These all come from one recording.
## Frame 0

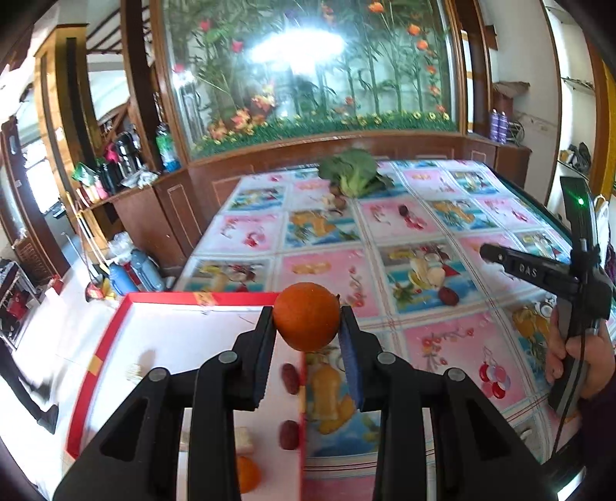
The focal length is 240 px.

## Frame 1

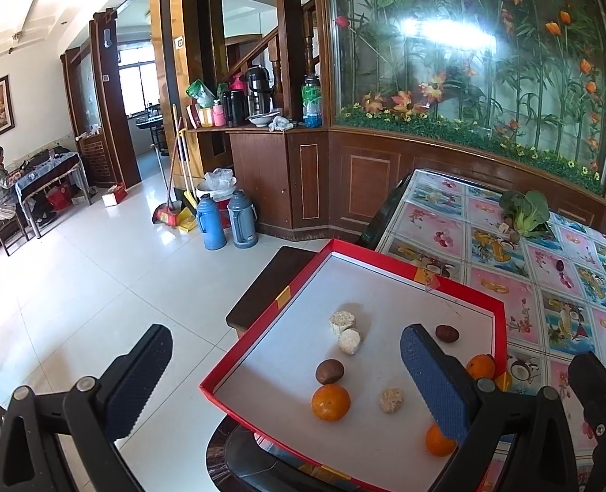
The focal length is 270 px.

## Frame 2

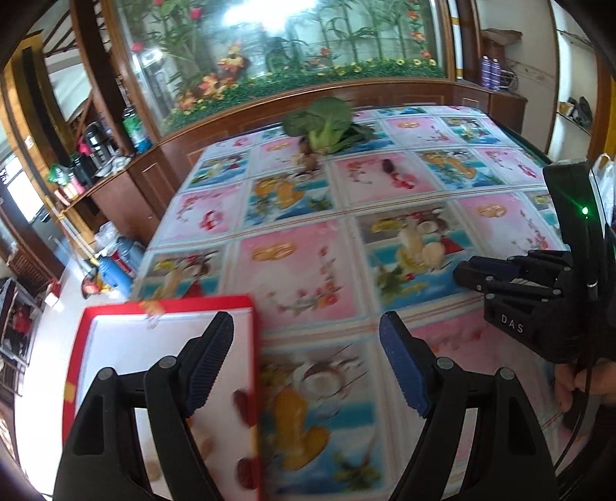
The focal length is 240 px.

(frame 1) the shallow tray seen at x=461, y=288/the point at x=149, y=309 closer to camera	the shallow tray seen at x=461, y=288
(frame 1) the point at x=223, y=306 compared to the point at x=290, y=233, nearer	the point at x=223, y=306
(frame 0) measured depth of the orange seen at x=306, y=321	9.9 cm
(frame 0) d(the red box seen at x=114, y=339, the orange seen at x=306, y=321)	30.1 cm
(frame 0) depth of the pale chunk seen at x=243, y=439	13.8 cm
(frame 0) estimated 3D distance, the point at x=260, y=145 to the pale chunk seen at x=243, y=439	135.2 cm
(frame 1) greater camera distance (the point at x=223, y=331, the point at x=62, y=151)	the point at x=62, y=151
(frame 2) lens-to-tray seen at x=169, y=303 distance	20.9 cm
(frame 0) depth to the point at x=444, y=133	115.4 cm
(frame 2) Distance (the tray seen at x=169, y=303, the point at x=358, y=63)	137.2 cm
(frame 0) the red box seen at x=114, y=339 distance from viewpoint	22.7 cm
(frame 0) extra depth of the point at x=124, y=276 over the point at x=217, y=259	88.7 cm
